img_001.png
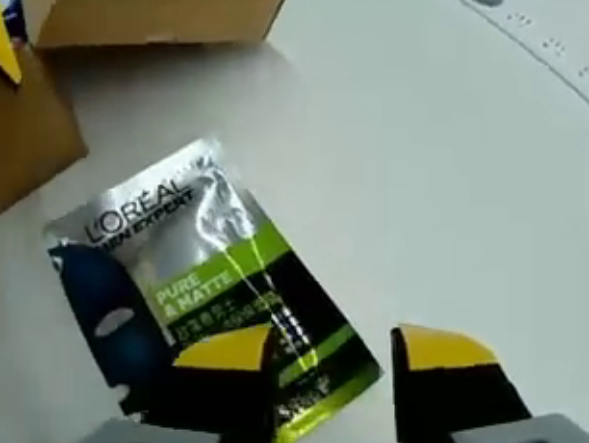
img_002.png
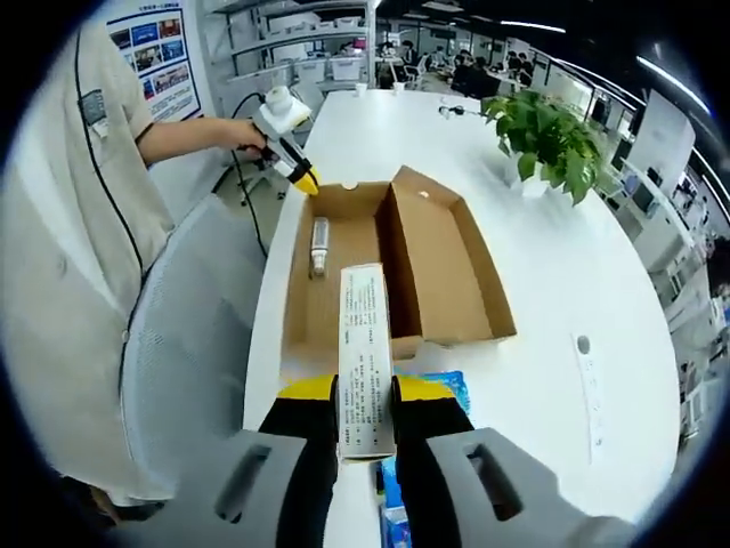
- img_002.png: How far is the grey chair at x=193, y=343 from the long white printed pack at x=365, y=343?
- 30.7 centimetres
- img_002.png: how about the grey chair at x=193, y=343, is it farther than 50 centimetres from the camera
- no
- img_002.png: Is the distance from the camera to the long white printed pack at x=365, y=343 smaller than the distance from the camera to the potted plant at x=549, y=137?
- yes
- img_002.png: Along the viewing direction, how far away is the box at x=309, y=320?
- 35.7 centimetres
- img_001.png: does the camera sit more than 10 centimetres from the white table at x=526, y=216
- yes
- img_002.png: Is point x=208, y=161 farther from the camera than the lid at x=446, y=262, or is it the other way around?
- point x=208, y=161
